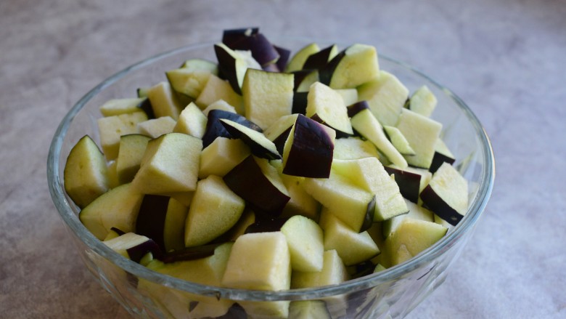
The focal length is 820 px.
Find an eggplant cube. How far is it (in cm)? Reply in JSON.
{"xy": [85, 172], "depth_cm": 44.4}
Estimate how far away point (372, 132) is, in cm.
44.8
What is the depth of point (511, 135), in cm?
61.1
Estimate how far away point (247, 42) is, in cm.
52.4
